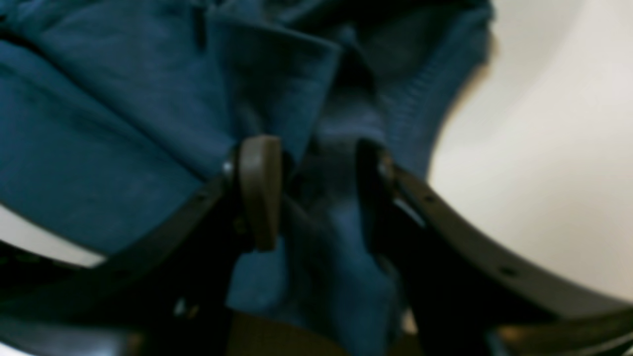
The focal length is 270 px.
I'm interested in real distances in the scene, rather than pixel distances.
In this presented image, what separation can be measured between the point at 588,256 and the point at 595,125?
8.2 cm

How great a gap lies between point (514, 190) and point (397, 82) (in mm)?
95

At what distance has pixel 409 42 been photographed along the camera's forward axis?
15.8cm

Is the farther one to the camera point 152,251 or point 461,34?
point 461,34

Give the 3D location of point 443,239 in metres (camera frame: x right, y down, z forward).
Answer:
(0.029, 0.014, 0.063)

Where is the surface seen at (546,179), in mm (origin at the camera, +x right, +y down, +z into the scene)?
(138, 1, 162)

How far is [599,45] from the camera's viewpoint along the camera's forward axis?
17.5 cm

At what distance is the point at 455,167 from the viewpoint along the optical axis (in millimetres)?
160

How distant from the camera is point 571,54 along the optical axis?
0.173 meters

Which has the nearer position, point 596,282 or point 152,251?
point 152,251

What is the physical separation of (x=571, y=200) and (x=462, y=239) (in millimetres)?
157

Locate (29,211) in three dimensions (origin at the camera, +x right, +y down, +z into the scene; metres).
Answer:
(-0.145, 0.017, 0.134)

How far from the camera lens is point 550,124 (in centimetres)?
16.6

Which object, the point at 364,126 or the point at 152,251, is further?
the point at 364,126

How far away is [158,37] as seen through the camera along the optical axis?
15.4cm

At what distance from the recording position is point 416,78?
155 mm

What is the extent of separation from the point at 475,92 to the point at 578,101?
0.228 ft

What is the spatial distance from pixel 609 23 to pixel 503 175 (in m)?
0.134

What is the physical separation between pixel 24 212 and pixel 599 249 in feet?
1.044

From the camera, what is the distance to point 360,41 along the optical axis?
0.511 feet

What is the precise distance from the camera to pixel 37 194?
13.6 cm
